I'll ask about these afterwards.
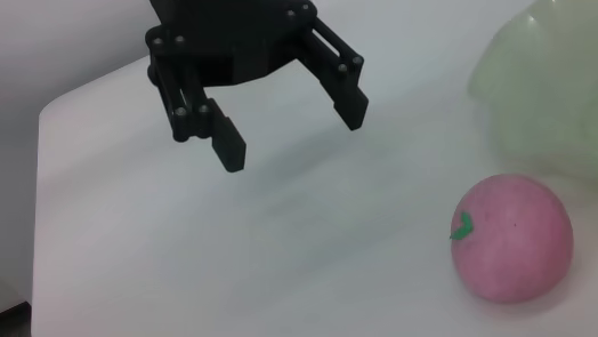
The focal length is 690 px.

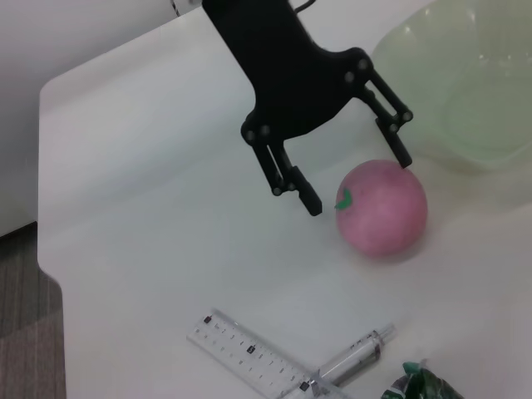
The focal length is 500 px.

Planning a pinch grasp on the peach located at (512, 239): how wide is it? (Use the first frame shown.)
Approximately 62 mm.
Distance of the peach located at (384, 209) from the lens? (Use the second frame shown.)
It's about 329 mm away.
